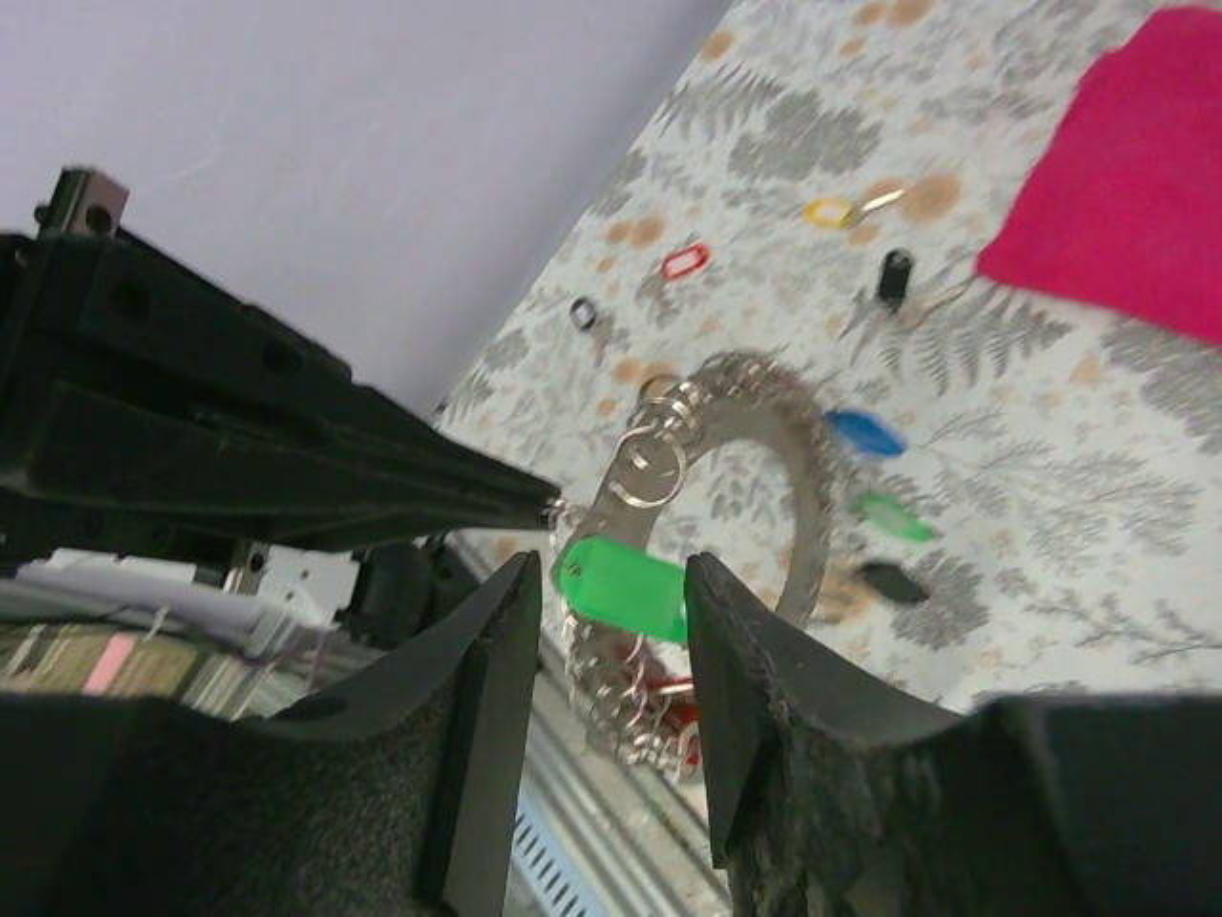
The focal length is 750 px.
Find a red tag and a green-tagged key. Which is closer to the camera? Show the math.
Red tag: pixel (684, 262), depth ≈ 70.8 cm
Green-tagged key: pixel (613, 583), depth ≈ 20.7 cm
Depths: 20.7 < 70.8
Closer: green-tagged key
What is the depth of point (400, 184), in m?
0.77
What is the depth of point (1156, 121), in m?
0.47
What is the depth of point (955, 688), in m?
0.44
